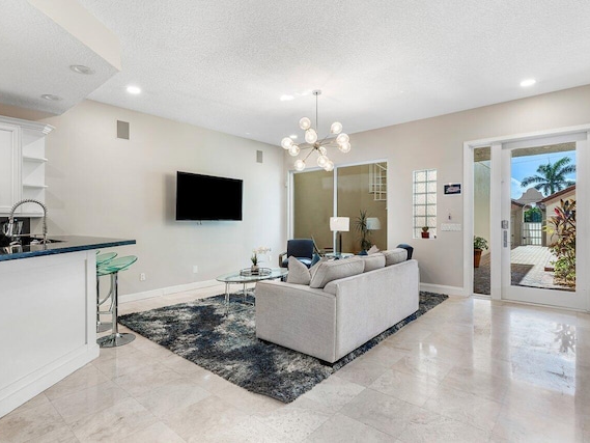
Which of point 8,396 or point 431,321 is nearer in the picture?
point 8,396

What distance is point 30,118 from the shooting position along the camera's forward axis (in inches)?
152

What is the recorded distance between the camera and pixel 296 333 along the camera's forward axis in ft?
9.57

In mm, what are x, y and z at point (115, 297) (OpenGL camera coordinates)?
(-1783, -752, -3176)

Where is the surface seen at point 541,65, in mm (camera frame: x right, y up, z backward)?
(2728, 1722, -3691)

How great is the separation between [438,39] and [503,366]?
2.95 m

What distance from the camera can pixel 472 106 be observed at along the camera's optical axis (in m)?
5.00

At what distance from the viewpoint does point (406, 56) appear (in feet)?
11.1

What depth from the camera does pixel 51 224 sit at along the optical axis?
13.3 ft

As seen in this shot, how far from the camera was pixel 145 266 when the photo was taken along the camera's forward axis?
5.00 metres

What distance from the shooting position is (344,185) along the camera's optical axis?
701 centimetres

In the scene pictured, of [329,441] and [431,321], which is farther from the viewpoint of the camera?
[431,321]

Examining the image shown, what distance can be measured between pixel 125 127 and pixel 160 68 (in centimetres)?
162

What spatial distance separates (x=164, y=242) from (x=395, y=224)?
403cm

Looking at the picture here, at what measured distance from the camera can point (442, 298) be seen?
5029 mm

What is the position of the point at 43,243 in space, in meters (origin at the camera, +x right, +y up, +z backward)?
(-2.14, -0.19, -2.70)

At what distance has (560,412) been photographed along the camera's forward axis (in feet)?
6.89

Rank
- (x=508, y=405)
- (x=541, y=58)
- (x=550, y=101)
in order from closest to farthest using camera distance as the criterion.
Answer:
(x=508, y=405) → (x=541, y=58) → (x=550, y=101)

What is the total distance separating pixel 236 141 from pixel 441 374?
210 inches

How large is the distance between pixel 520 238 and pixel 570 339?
1.85m

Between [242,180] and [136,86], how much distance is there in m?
2.74

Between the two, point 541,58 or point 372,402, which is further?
point 541,58

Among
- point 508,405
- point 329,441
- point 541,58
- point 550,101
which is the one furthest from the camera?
point 550,101
